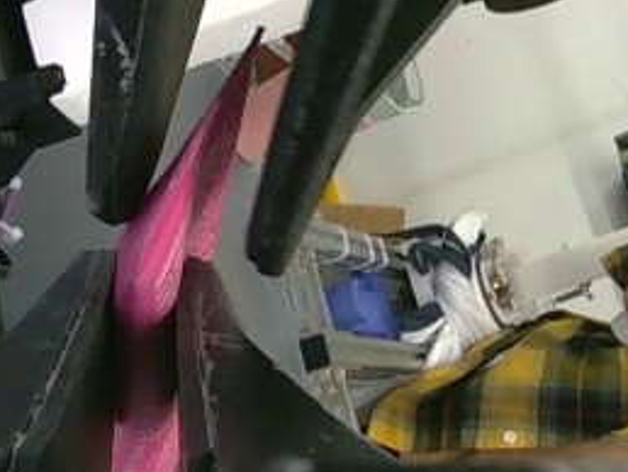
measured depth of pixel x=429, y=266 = 116.3 centimeters
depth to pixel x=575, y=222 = 258.0 centimeters
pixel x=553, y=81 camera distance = 261.0 centimeters
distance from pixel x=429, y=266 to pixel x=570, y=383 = 20.0 centimeters
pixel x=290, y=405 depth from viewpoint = 8.9 centimeters
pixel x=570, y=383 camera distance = 108.2 centimeters
